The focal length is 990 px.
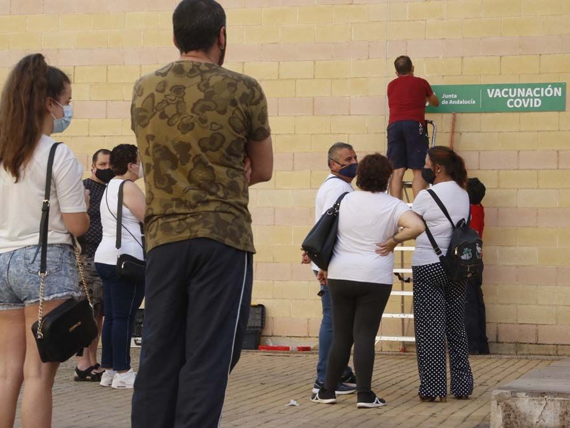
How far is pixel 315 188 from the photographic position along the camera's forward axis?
484 inches

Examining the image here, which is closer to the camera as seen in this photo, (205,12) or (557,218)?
(205,12)

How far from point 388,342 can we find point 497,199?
215cm

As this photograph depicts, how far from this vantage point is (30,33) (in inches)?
525

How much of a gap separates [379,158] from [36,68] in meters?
3.40

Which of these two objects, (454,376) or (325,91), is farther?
(325,91)

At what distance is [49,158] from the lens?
4669 mm

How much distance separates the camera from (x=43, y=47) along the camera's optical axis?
1331cm

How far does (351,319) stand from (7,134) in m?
3.50

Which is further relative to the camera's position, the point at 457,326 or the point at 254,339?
the point at 254,339

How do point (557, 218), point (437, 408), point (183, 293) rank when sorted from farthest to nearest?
1. point (557, 218)
2. point (437, 408)
3. point (183, 293)

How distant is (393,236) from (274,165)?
5.10m

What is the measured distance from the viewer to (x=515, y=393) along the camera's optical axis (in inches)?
250

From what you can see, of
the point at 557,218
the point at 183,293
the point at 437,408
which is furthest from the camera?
the point at 557,218

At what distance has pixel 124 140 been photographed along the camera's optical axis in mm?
12931

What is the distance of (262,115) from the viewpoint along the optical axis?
13.2 feet

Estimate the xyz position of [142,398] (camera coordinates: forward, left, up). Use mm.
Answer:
(3948, 570, -736)

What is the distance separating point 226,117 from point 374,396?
4.12 metres

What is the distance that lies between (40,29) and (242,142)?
10087mm

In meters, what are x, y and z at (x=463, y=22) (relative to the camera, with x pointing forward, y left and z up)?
(12.02, -2.17, 2.32)

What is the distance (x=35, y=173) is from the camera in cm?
467

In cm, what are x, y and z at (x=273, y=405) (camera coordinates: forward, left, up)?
(765, 9, -148)

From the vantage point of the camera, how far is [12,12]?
43.9 ft
